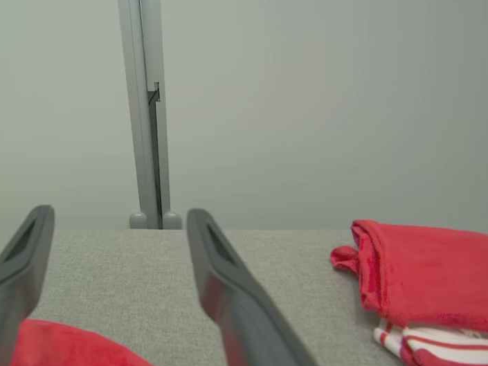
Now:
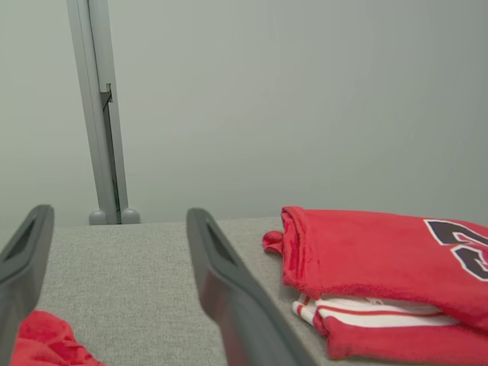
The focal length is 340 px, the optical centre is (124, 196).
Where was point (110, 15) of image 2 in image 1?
[162, 12]
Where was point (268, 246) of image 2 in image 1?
[339, 263]
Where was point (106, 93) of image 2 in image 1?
[154, 91]
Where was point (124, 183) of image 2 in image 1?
[167, 185]
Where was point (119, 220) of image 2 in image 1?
[160, 223]
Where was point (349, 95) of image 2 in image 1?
[419, 99]
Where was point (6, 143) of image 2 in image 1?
[50, 141]
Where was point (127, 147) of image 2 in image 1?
[172, 149]
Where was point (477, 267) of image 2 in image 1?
out of view
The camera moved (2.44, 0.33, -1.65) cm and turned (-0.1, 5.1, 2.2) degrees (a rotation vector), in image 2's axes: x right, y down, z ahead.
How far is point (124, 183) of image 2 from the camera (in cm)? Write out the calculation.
Match in image 1: (167, 185)
Lens distortion: small
Corrected for the turn = (167, 185) rotated by (0.1, -5.1, -2.2) degrees = (136, 183)
Disparity in x = 136 − 124 = 12 px
Pixels from centre = 136 − 124 = 12 px
Depth = (focal length × move right − pixels from centre × move ahead) ÷ disparity = (340 × 2.44 − 12 × (-1.65)) ÷ 12 = (829.6 − (-19.8)) ÷ 12 = 849.4 ÷ 12 = 70.8 cm
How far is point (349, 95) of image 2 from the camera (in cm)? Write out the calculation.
Match in image 1: (419, 99)
Lens distortion: too large to triangulate
Depth by eye ≈ 58.0 cm
